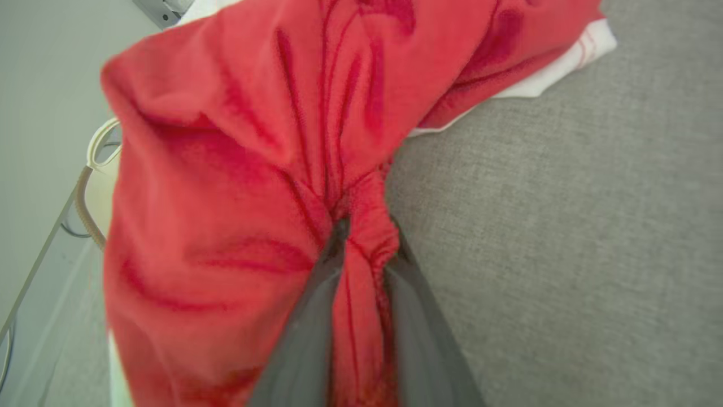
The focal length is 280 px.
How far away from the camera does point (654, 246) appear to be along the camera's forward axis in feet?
0.23

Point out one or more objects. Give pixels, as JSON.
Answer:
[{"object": "red garment", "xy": [226, 170]}]

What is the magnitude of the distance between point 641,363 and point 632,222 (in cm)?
3.8

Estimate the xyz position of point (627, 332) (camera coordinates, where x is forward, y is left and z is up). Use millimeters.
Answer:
(69, -71, -31)

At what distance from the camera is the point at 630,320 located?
6.9 centimetres

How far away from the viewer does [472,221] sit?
0.08 meters

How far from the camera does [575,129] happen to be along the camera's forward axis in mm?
82

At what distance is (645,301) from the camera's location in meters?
0.07

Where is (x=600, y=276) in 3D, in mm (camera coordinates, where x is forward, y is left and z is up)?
(73, -66, -17)

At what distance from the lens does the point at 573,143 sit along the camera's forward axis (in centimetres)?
8.1

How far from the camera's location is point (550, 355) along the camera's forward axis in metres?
0.07

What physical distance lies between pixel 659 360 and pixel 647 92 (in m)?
0.08

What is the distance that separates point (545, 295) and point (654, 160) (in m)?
0.05

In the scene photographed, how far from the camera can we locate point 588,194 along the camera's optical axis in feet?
0.25

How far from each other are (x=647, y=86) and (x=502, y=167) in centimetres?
5.5
